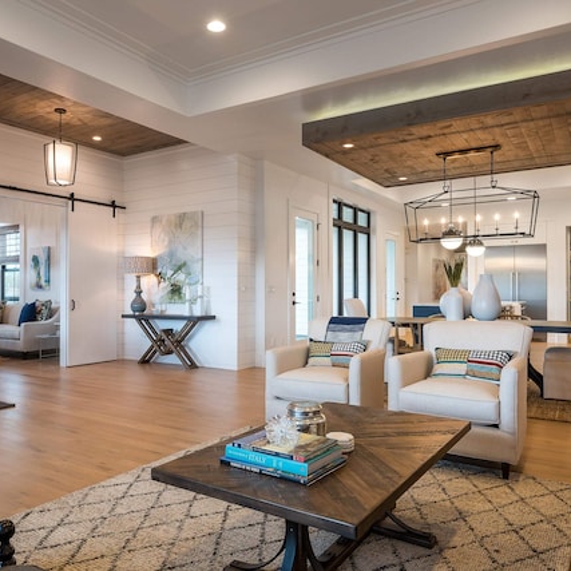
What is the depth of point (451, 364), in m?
3.631
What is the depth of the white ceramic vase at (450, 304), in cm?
490.6
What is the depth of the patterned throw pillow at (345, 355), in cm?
403.1
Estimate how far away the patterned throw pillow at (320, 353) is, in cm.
417.4
